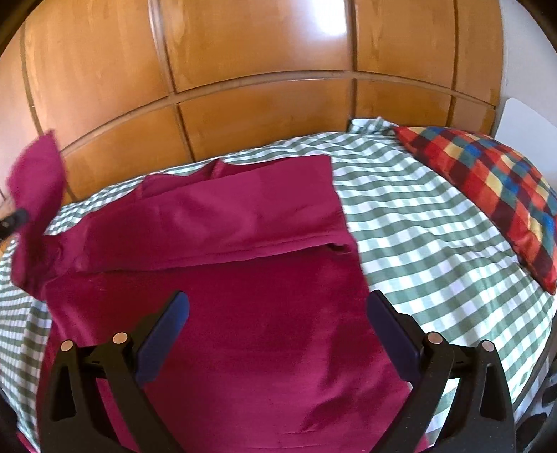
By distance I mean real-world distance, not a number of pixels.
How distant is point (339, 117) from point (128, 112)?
0.479 metres

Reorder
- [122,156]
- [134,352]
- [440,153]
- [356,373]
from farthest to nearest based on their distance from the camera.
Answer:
[122,156], [440,153], [356,373], [134,352]

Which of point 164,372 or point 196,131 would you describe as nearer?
point 164,372

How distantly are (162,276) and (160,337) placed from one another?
160 millimetres

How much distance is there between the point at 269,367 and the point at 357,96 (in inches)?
21.11

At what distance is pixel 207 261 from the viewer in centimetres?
21.5

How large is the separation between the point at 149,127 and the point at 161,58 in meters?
0.158

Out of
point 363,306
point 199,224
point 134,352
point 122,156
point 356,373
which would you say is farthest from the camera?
point 122,156

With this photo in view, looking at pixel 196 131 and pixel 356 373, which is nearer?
pixel 356 373

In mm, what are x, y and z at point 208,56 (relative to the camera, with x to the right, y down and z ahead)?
(-133, -330, 318)

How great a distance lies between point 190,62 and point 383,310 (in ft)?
1.567

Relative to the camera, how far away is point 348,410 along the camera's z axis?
0.382 feet

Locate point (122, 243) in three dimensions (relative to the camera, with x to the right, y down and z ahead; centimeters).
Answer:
(-20.3, 2.0, 23.7)

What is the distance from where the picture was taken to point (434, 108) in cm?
45.5

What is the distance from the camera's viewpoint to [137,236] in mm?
240

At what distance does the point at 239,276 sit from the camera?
0.208 meters

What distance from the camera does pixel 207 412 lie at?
0.385 ft

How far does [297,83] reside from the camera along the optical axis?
0.394m

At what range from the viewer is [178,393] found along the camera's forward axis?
0.127 meters

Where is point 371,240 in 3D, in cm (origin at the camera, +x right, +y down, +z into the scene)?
(10.6, 1.5, 23.9)

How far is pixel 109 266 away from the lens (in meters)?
0.222

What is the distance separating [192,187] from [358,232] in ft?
0.706

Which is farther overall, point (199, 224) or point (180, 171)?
point (180, 171)
